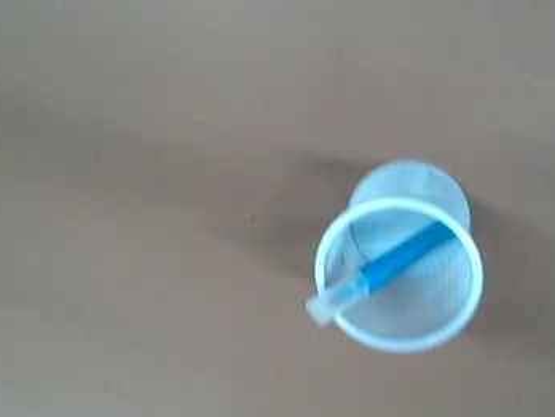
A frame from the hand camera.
Q1. Give me the depth of the spot at pixel 18,35.
A1. Approximately 44.8 centimetres.

Q2. Need the farther of the spot at pixel 525,384 and the spot at pixel 216,385 from the camera.
A2. I'd go with the spot at pixel 216,385.

Q3. How far does the spot at pixel 193,90 lie from the point of view of this shot?
A3. Approximately 42.9 centimetres.

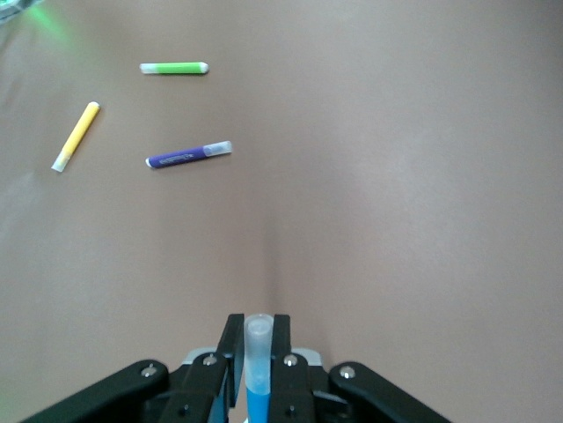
Q4. Give me the depth of the spot at pixel 313,199.
A4. Approximately 39.1 centimetres.

Q5. Need the farther of the spot at pixel 31,341 and the spot at pixel 369,121 from the camera.
A5. I'd go with the spot at pixel 31,341.

Q6. How far does the spot at pixel 502,330 lie from the point of view of this shot?
A6. Approximately 28.9 centimetres.

